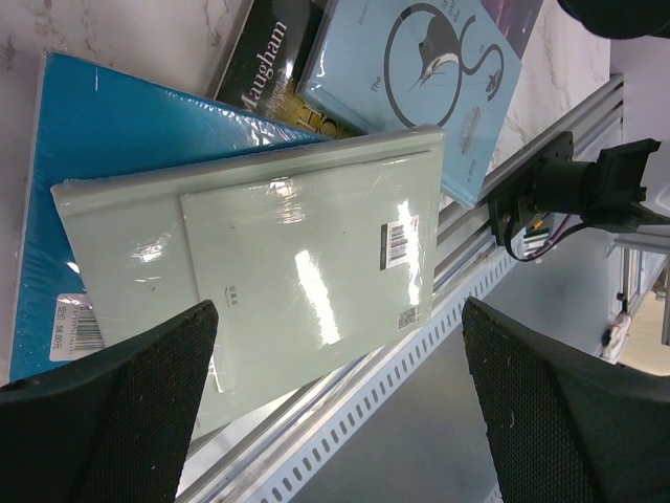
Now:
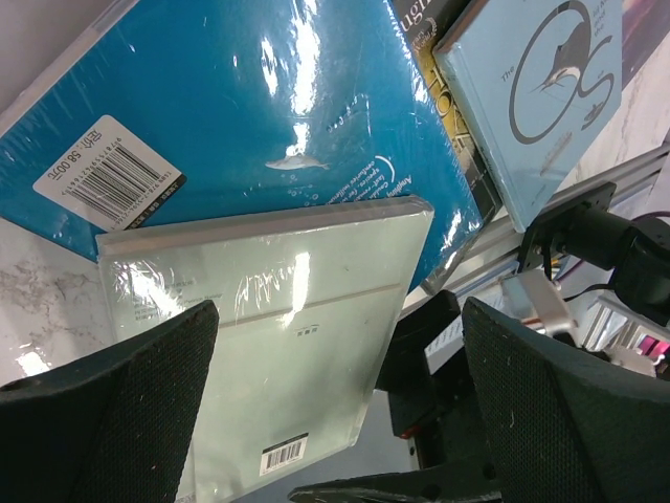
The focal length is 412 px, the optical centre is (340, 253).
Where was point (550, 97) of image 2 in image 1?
[435, 87]
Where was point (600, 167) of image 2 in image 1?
[545, 122]
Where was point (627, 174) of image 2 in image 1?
[582, 118]
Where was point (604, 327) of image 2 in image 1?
[640, 268]
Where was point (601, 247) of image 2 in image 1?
[567, 196]
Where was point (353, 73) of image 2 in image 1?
[208, 141]
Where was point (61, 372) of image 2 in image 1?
on the gripper
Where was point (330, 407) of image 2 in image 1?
hidden
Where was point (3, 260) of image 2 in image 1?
out of view
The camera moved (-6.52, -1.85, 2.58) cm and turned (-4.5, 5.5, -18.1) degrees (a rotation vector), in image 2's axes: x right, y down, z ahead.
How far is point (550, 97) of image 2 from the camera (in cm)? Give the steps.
In image 1: (435, 87)
Lens distortion: small
Corrected for the turn = (435, 87) rotated by (4.5, -5.5, 18.1) degrees = (449, 86)
Shift in x = 449 - 550 = -101 px
Pixels from centre = 449 - 340 = 109 px
Depth = (focal length * move right - pixels from centre * move ahead) / shift = (412 * (-6.52) - 109 * 2.58) / (-101) = (-2686.24 - 281.22) / (-101) = -2967.46 / (-101) = 29.4 cm
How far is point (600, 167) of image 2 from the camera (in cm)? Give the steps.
In image 1: (545, 122)
Lens distortion: small
Corrected for the turn = (545, 122) rotated by (4.5, -5.5, 18.1) degrees = (536, 156)
Shift in x = 536 - 600 = -64 px
Pixels from centre = 536 - 340 = 196 px
Depth = (focal length * move right - pixels from centre * move ahead) / shift = (412 * (-6.52) - 196 * 2.58) / (-64) = (-2686.24 - 505.68) / (-64) = -3191.92 / (-64) = 49.9 cm
